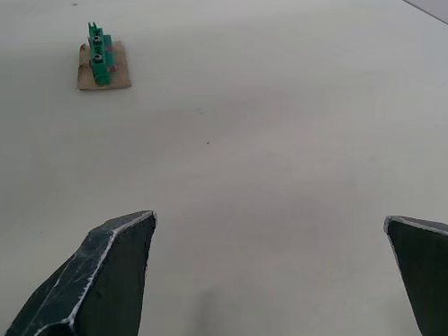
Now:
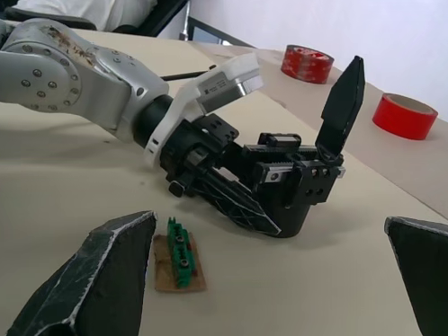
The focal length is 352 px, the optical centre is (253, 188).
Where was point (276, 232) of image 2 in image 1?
moved
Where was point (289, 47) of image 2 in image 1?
out of view
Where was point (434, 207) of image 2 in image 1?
[421, 6]
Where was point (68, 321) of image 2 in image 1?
on the gripper
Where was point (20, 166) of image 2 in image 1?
out of view
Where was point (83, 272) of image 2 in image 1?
on the gripper
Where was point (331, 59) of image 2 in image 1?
out of view
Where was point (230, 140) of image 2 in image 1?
out of view
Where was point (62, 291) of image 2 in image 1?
on the gripper
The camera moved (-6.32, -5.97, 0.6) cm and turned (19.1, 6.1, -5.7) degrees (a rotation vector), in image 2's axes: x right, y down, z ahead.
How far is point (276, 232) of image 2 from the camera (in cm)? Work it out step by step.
Match in image 1: it moved, so can't triangulate
Depth by eye ≈ 26.4 cm
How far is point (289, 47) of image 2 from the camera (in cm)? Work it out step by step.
Match in image 1: out of view, so can't triangulate
Depth by eye ≈ 73.1 cm
